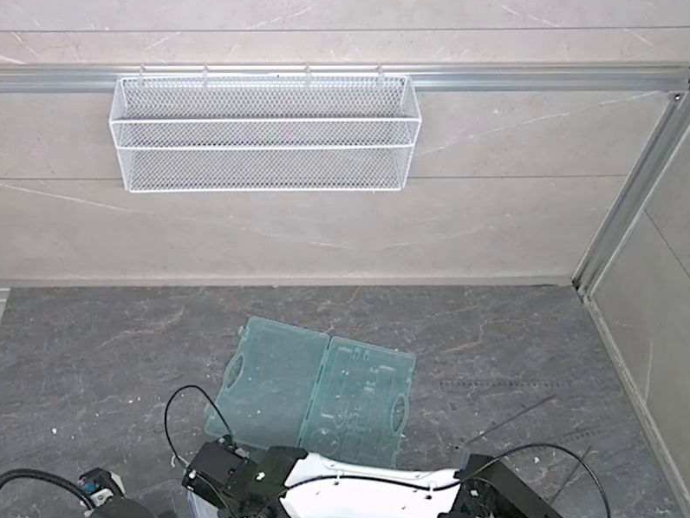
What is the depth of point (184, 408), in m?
1.055
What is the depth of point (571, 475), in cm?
97.3
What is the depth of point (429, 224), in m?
1.168
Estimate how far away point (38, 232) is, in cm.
117.6
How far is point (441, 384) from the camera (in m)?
1.081
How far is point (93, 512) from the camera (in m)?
0.618
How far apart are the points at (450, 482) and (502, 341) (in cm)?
68.4
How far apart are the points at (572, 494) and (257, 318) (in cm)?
58.9
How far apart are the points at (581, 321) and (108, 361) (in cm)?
87.7
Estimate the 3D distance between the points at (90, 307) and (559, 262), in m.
0.921
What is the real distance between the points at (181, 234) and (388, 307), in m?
0.415
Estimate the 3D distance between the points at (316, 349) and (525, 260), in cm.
46.8
